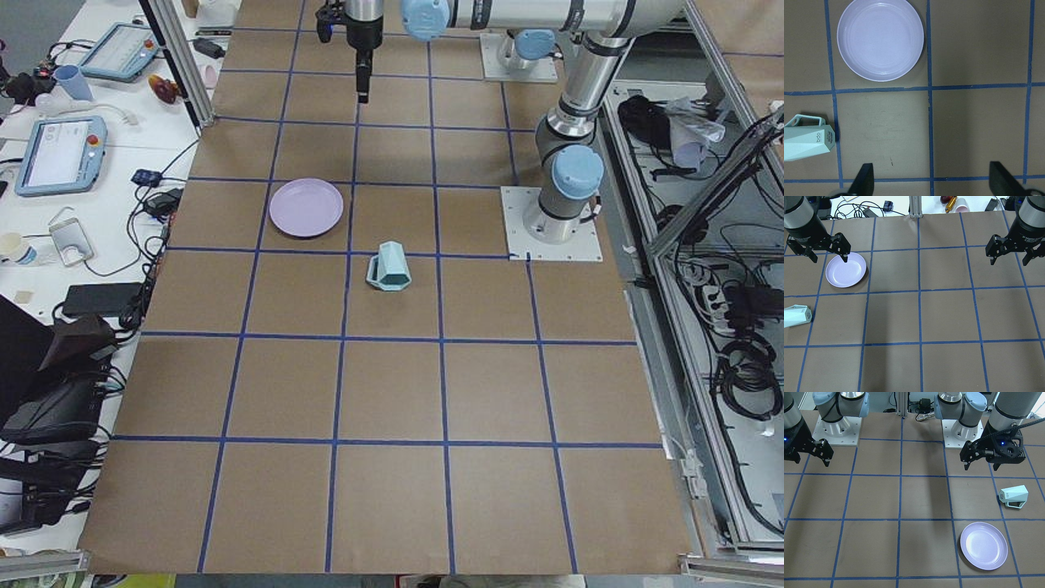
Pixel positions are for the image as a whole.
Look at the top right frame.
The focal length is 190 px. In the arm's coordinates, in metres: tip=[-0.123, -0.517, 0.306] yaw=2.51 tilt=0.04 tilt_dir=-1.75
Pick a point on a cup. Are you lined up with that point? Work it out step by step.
Cup: pixel (808, 141)
Where the gripper would land: (923, 112)
Offset right in the picture ≈ -0.258 m
Offset up in the picture ≈ -0.054 m
Picture right, in the arm's axes = (cos(yaw), sin(yaw)) = (cos(2.51), sin(2.51)) = (-0.807, 0.590)
Picture up, in the arm's axes = (-sin(yaw), cos(yaw)) = (-0.590, -0.807)
Move = offset right × picture right + offset up × picture up = -0.258 × (-0.807, 0.590) + (-0.054) × (-0.590, -0.807) = (0.240, -0.109) m
Target = tip + move = (-0.123, -0.517) + (0.240, -0.109) = (0.117, -0.626) m
Length of the move = √(0.240² + (-0.109)²) = 0.264 m
Lined up (within 0.02 m)? 0.264 ≥ 0.02, so no
